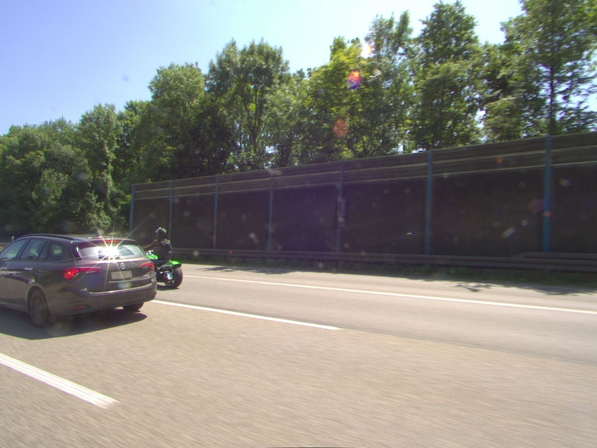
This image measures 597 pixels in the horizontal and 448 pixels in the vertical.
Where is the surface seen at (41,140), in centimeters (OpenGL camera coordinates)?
(-3459, 1074, -5054)

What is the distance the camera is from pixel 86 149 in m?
46.8

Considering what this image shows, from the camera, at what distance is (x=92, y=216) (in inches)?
1748

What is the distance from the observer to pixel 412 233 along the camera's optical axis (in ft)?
48.9

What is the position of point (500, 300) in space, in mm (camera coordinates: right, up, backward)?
(4757, -1733, -8475)

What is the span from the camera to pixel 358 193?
16.3 metres

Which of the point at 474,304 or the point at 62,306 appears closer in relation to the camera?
the point at 62,306

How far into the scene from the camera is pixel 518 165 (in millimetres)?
12963

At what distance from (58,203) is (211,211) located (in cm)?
3238

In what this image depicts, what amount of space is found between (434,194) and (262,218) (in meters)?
8.73

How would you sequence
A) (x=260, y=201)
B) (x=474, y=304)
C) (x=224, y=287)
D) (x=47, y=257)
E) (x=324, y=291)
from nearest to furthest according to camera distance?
(x=47, y=257), (x=474, y=304), (x=324, y=291), (x=224, y=287), (x=260, y=201)

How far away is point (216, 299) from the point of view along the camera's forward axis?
8.68 metres

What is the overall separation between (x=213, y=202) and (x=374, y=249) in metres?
10.2

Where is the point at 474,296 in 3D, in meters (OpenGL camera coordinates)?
(4.46, -1.75, -9.11)

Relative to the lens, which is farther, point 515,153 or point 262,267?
point 262,267

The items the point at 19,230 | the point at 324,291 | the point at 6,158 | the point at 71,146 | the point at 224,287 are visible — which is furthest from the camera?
the point at 6,158

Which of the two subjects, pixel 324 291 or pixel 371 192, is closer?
pixel 324 291

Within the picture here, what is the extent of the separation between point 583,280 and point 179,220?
20145mm

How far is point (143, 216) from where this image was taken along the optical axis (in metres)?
25.0

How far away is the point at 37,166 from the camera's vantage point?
4965 cm

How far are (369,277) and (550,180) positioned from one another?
7.00 meters

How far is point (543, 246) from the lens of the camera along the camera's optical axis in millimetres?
12355

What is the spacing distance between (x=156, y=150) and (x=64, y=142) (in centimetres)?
3310
